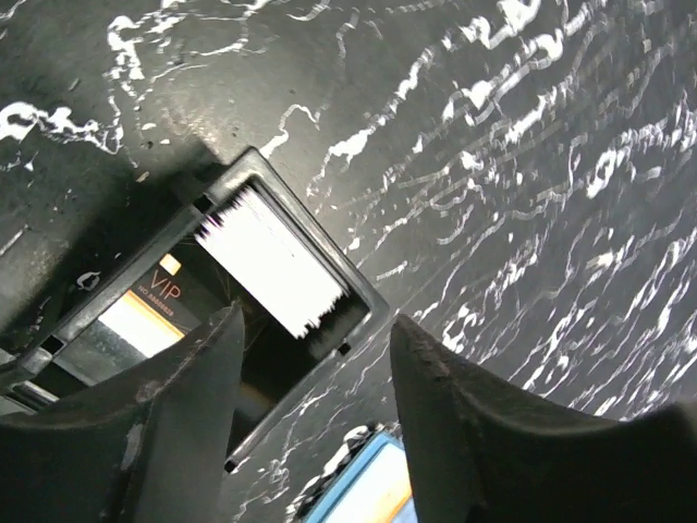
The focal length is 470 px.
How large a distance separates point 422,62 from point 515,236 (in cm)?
16.8

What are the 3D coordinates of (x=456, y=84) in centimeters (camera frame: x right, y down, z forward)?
(7.7, -12.6, 34.1)

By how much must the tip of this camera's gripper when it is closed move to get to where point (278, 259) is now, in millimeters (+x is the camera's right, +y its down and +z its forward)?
(-27, -20, 104)

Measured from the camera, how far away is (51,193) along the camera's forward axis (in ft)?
0.805

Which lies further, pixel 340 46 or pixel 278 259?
pixel 340 46

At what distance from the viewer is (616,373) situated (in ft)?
1.734

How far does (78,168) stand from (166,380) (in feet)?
0.689

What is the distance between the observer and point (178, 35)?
0.253m

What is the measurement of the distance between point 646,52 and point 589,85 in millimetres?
69

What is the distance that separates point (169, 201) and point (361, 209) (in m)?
0.129

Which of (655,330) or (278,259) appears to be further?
(655,330)

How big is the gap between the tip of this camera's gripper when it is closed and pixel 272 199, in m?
0.096

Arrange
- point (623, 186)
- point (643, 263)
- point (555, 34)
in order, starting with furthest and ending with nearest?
1. point (643, 263)
2. point (623, 186)
3. point (555, 34)

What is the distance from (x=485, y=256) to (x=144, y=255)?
0.921ft

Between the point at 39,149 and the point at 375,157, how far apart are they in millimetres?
202

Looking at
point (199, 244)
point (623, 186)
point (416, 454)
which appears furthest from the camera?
point (623, 186)

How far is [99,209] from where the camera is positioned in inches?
10.16

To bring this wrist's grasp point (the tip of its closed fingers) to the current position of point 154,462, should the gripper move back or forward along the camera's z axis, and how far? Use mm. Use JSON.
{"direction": "back", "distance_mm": 75}

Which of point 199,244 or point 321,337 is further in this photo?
point 321,337

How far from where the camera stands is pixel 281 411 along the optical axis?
25.6 centimetres

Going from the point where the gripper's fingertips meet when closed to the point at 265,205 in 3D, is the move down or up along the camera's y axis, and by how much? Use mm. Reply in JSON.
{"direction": "up", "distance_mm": 48}

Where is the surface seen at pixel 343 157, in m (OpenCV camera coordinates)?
(-0.004, -0.070, 0.317)

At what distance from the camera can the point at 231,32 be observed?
0.870 ft

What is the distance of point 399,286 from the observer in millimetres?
365

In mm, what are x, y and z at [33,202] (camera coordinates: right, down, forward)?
(-170, -32, 243)

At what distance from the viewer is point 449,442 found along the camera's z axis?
0.278 ft

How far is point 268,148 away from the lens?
29.3 centimetres
